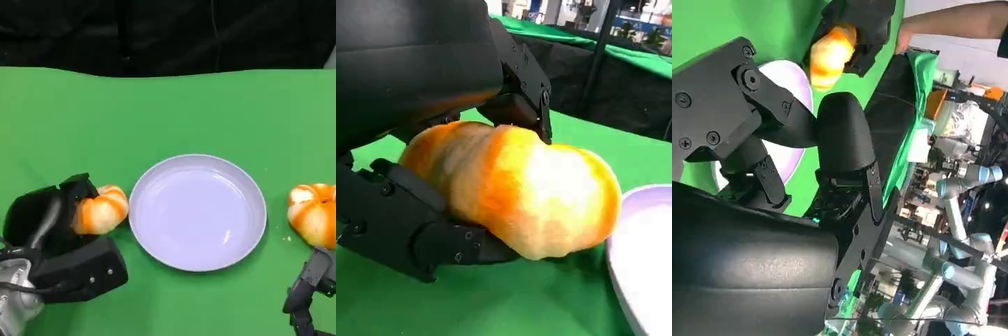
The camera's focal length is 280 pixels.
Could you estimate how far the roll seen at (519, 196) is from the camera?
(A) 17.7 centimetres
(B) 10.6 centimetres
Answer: B
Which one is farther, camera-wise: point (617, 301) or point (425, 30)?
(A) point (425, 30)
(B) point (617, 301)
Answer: B
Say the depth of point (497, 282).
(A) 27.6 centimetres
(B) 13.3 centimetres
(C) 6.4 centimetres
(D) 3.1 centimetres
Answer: B
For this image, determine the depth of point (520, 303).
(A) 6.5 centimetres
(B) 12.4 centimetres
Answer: B
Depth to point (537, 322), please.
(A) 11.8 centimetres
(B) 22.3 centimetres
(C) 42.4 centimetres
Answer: A
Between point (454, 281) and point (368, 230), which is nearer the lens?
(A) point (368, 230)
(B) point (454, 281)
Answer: A
